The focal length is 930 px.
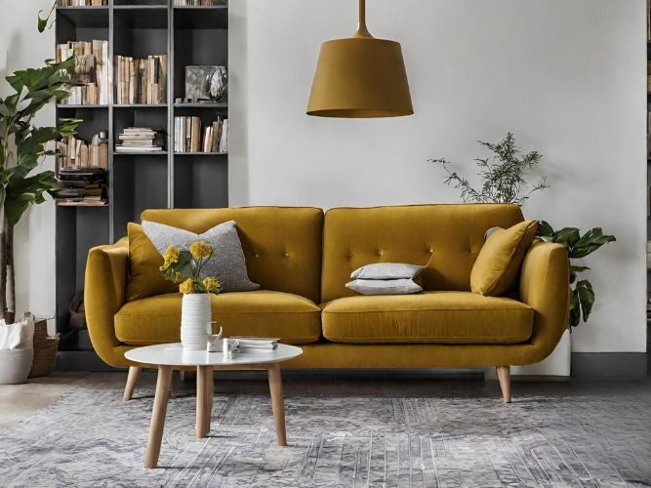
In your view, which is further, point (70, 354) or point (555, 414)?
point (70, 354)

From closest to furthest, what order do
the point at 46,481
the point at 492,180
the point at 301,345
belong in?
1. the point at 46,481
2. the point at 301,345
3. the point at 492,180

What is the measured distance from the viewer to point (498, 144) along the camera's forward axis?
17.4 feet

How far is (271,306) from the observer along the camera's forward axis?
423cm

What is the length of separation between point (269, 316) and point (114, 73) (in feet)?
6.55

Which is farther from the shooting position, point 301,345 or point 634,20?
point 634,20

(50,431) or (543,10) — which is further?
(543,10)

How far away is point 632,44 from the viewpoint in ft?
17.2

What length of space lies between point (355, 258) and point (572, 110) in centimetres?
154

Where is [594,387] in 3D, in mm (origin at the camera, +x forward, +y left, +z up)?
(4756, -1364, -729)

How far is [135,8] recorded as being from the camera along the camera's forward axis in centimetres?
528

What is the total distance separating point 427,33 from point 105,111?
1971mm

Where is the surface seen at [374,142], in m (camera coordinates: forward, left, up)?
(5.35, -0.28, 0.58)

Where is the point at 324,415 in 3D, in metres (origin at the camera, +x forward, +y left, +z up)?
(3.94, 0.00, -0.72)

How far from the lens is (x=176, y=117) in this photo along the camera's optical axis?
213 inches

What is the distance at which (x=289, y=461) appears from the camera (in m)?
3.13

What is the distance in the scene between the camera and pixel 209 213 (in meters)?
4.94

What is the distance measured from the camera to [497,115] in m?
5.32

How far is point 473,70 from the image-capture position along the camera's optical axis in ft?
17.5

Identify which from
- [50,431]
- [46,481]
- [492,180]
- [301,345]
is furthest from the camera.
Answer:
[492,180]

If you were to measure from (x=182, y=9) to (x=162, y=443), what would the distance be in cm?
281

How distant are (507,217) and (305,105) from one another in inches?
53.1

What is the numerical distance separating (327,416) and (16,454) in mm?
1289
